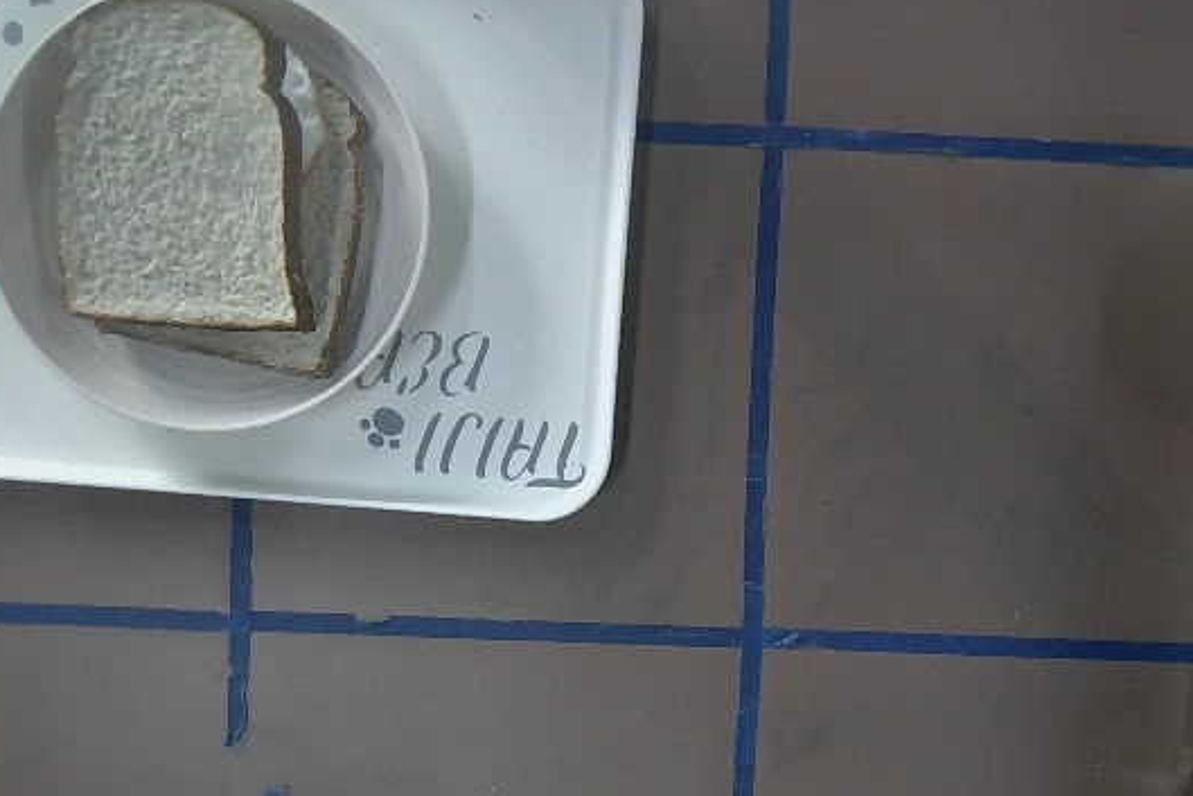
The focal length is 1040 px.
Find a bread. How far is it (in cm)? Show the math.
Position in the image: (177, 118)
Edges: (62, 165), (299, 160)
Size in pixels = √((299 - 62)² + (165 - 160)²) = 237 px
Real size ≈ 9.7 cm
Distance = focal length × real size / size in pixels = 1040 × 9.7 / 237 = 42.6 cm
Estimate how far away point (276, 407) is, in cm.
48.9
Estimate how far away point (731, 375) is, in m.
0.50
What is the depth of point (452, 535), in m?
0.50
